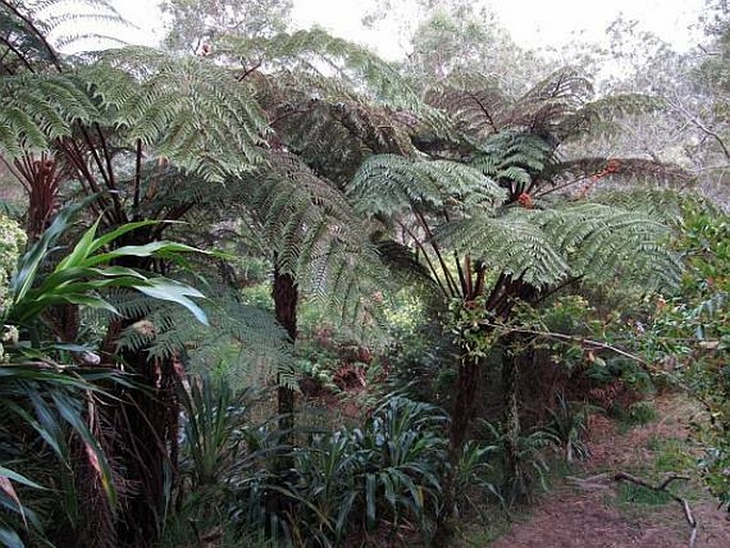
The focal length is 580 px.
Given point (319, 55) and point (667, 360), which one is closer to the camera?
point (667, 360)

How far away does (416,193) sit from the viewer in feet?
7.00

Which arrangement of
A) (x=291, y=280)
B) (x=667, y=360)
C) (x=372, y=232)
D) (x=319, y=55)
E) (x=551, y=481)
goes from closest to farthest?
(x=667, y=360), (x=319, y=55), (x=291, y=280), (x=372, y=232), (x=551, y=481)

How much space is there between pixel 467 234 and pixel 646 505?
93.5 inches

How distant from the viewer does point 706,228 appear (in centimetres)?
151

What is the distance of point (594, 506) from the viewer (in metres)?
3.48

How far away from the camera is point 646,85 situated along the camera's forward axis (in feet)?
31.6

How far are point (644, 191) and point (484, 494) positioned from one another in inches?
79.9

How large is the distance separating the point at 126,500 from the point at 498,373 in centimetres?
309

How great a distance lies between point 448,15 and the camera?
10516 millimetres

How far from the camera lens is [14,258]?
1.29m

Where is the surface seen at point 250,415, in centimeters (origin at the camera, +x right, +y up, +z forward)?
(-89, -111, 454)

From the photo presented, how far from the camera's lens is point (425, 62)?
401 inches

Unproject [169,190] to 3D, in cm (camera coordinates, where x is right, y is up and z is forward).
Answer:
(-70, 30, 209)

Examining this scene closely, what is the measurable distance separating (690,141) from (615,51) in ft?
7.22

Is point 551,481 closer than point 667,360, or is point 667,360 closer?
point 667,360

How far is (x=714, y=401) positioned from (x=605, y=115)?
5.76ft

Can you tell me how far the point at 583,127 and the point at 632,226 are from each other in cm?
109

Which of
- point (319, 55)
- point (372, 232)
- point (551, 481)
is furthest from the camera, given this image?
point (551, 481)

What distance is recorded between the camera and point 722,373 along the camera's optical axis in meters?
1.47

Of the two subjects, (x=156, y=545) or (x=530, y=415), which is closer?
(x=156, y=545)

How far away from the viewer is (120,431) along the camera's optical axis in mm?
2053

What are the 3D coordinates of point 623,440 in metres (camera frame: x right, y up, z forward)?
(1.98, -1.27, 4.43)
